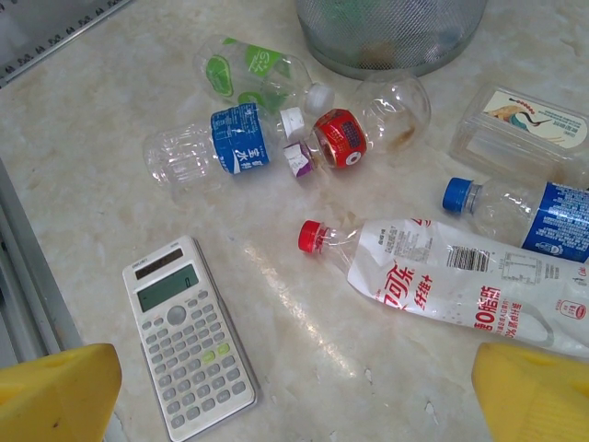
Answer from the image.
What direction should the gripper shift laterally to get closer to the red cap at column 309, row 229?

right

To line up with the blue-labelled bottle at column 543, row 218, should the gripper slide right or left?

right

